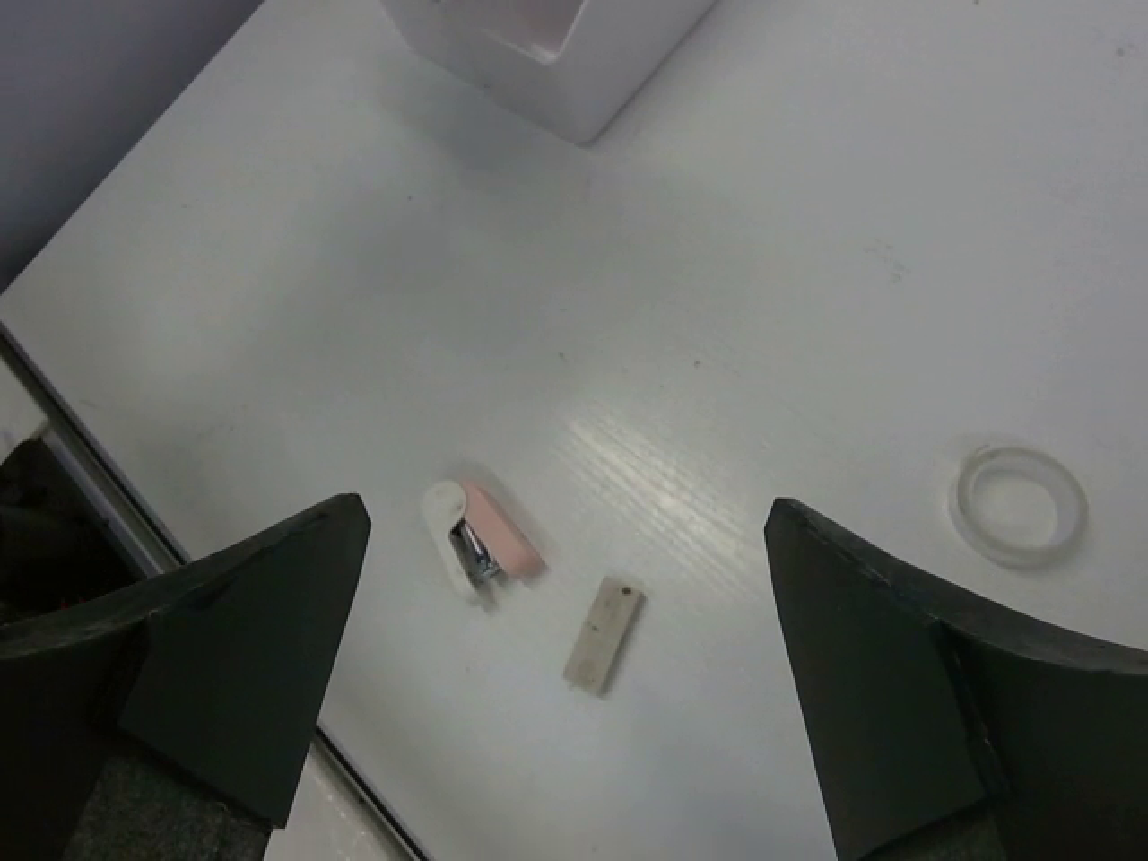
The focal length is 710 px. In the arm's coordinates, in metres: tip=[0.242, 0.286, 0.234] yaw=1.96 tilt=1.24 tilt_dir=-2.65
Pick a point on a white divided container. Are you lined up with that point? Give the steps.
White divided container: pixel (564, 63)
Where the gripper would land if it went straight down: (704, 612)
Gap right in the image ≈ -0.050 m
Gap up in the image ≈ 0.284 m
Image right, in the arm's axes = (cos(yaw), sin(yaw)) = (cos(1.96), sin(1.96)) = (-0.379, 0.925)
Image up, in the arm's axes = (-sin(yaw), cos(yaw)) = (-0.925, -0.379)
Move = gap right · image right + gap up · image up = -0.050 · (-0.379, 0.925) + 0.284 · (-0.925, -0.379) = (-0.244, -0.154) m
Goal = tip + move = (0.242, 0.286) + (-0.244, -0.154) = (-0.002, 0.132) m
Length of the move = √((-0.244)² + (-0.154)²) = 0.289 m
Lined up (within 0.02 m)? 0.289 ≥ 0.02, so no
